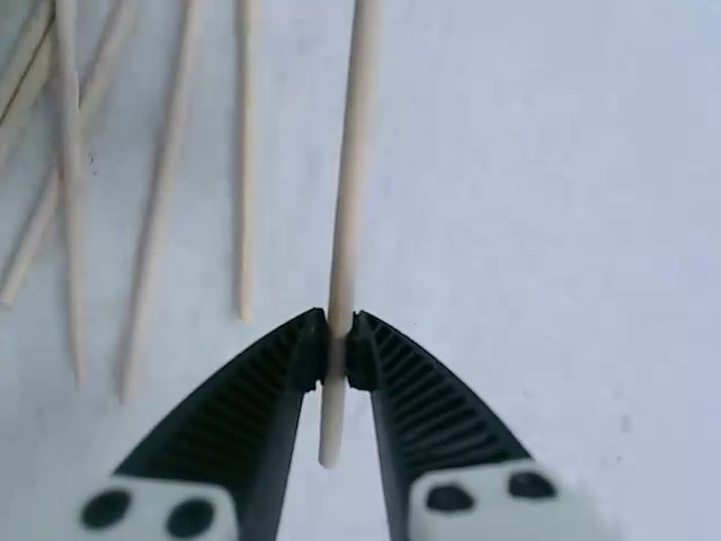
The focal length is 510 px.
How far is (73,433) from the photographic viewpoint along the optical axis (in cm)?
20.0

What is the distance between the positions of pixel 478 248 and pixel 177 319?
5.49 inches

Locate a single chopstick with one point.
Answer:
(344, 225)

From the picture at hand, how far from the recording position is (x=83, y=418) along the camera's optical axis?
201mm

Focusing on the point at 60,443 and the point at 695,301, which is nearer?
the point at 60,443

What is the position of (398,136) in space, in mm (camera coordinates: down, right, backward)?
(-57, 20, -228)

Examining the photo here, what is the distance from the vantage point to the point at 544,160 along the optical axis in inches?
9.78

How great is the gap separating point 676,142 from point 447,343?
0.527ft

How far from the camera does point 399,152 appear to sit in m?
0.229

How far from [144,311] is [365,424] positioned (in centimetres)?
10.8

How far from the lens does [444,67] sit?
231mm

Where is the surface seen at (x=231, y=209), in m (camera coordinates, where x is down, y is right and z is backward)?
(-0.023, -0.051, -0.211)

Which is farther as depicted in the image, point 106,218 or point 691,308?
point 691,308

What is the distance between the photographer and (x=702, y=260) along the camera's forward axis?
27.8 cm

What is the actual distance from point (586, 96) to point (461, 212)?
86 millimetres

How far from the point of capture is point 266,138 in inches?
8.35

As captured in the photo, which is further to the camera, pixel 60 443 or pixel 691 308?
pixel 691 308

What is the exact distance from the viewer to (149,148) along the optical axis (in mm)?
200
